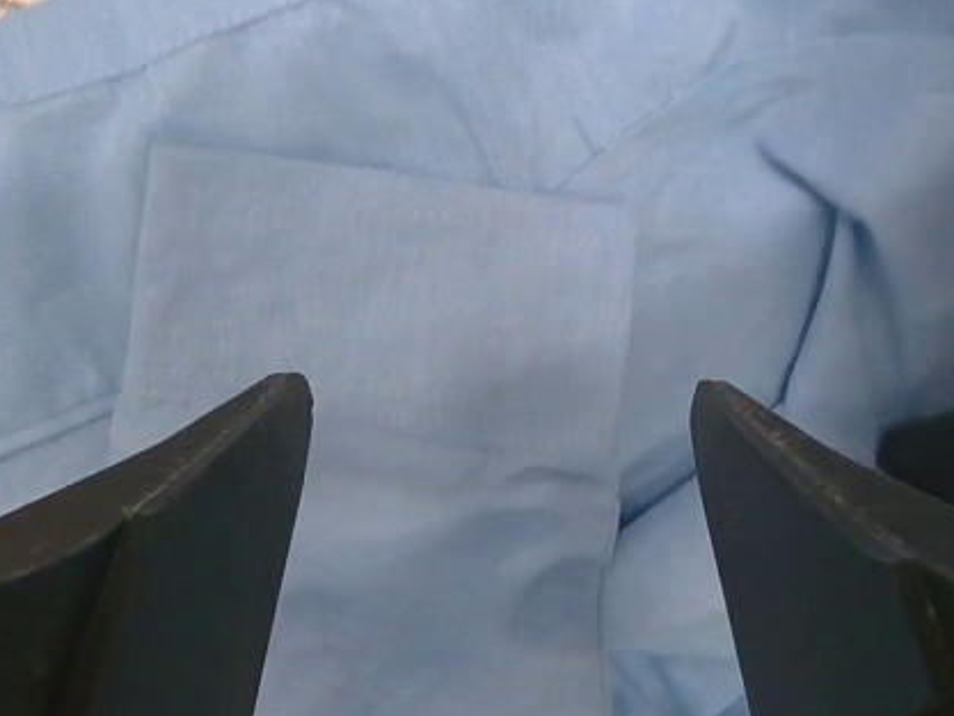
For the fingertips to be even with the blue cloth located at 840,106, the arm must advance 0.092m.
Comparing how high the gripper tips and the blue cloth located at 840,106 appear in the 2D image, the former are lower.
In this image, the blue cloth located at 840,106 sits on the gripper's right.
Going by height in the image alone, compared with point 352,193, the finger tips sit lower.
